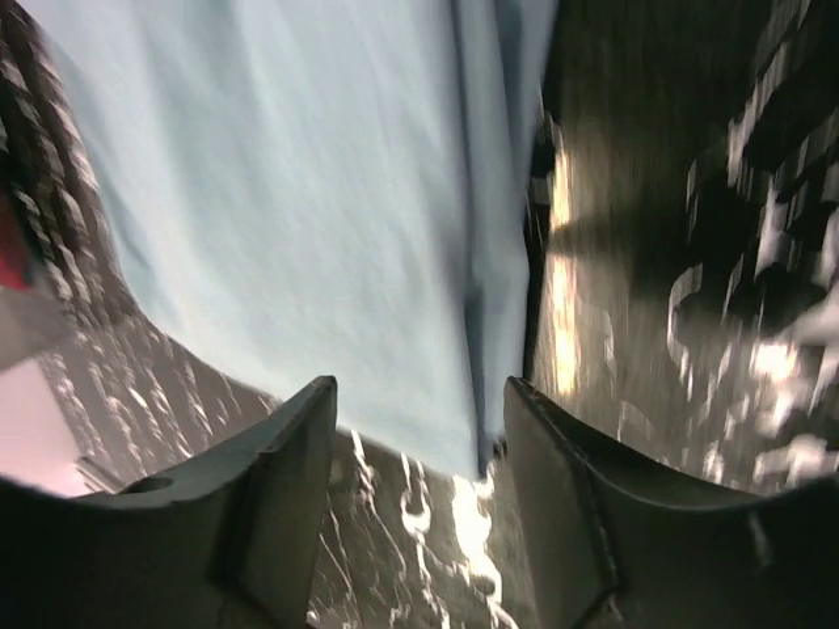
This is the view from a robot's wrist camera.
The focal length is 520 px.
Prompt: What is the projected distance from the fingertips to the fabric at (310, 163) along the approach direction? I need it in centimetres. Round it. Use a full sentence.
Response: Counting only the direction the gripper points, the fabric at (310, 163) is ahead of the jaw tips by 9 centimetres.

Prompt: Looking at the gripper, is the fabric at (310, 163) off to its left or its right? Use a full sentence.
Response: From the hand's current position, the fabric at (310, 163) is to the left.

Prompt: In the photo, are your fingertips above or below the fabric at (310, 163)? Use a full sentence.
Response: In the photo, the fingertips are below the fabric at (310, 163).

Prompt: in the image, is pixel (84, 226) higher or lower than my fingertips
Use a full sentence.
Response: Pixel (84, 226) is higher in the image.

